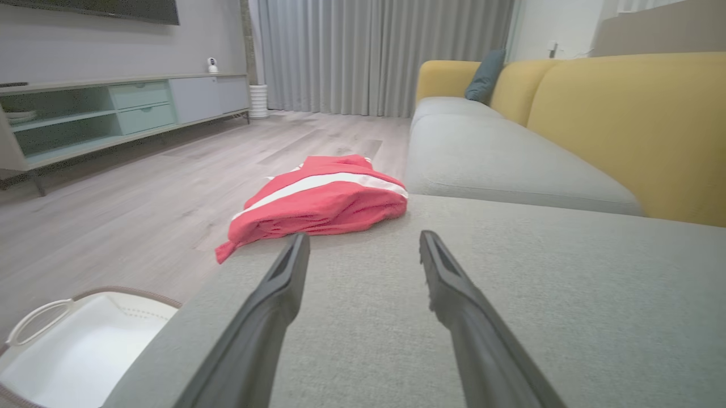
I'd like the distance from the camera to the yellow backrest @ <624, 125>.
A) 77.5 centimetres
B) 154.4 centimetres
A
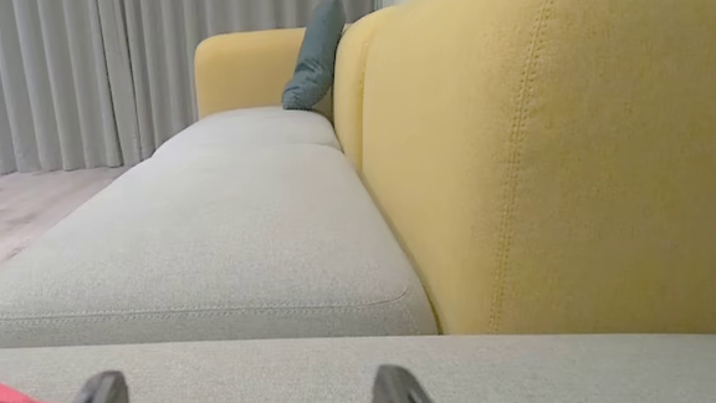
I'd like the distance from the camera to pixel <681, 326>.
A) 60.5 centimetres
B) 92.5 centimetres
A
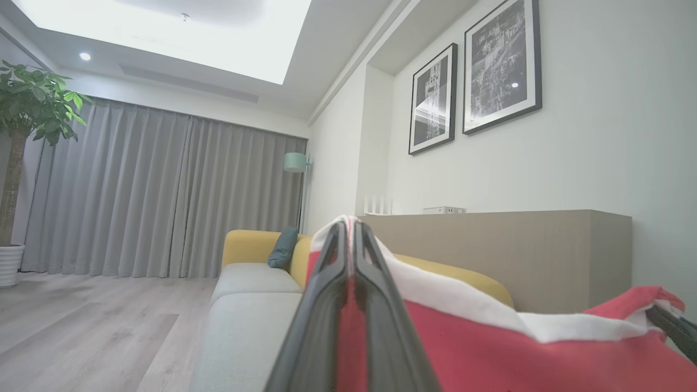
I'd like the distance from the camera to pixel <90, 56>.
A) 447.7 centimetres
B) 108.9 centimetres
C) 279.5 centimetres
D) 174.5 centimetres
C
